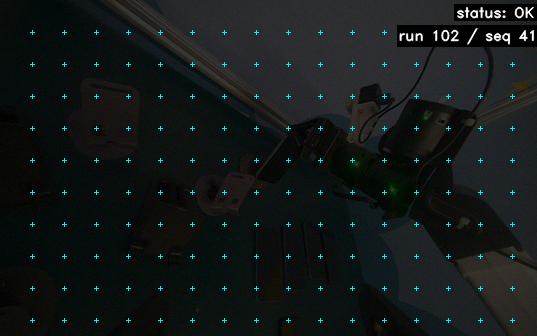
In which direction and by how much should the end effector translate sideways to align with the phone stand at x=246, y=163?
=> 3.9 cm to the left
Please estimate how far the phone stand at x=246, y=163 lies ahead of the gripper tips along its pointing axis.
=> 37.7 cm
